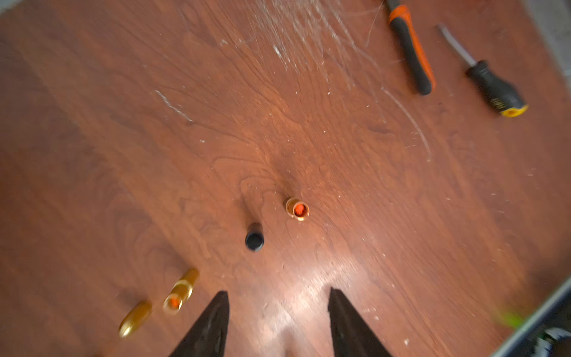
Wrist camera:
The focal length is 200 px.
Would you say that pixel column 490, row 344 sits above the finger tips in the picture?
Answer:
no
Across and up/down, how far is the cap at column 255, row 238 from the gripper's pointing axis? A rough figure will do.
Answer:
left by 3 cm and down by 6 cm
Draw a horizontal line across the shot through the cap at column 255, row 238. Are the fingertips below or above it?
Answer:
below
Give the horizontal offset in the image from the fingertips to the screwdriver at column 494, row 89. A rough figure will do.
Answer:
right by 29 cm
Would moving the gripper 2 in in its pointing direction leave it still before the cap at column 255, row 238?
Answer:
yes
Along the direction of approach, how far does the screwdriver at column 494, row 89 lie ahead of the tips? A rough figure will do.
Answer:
24 cm
